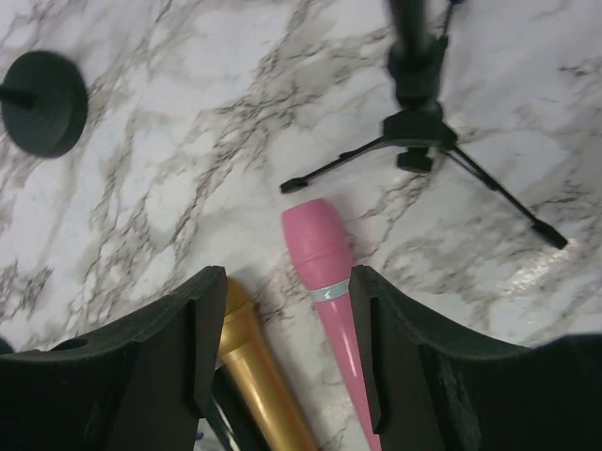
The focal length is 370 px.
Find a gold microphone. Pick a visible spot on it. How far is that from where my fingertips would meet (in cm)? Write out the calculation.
Where the fingertips would meet: at (288, 276), depth ≈ 14.9 cm
Gold microphone: at (245, 356), depth ≈ 28.7 cm
Forward = object depth - fingertip depth = 28.7 - 14.9 = 13.8 cm
Right of the fingertips ≈ -3.9 cm
Down from the fingertips ≈ 8.1 cm
Total distance = √(forward² + right² + down²) = √(13.8² + (-3.9)² + 8.1²) = 16.5 cm
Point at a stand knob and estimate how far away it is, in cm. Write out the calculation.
Location: (42, 89)
Opposite edges: (43, 51), (43, 157)
Apparent size = 157 - 51 = 106 px
Physical size ≈ 10.5 cm
Depth = focal length × physical size / apparent size = 370 × 10.5 / 106 = 36.7 cm
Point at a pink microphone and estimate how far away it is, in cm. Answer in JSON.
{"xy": [314, 232], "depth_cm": 25.3}
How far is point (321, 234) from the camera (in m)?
0.25
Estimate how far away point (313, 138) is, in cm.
29.6
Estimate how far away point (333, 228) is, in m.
0.26
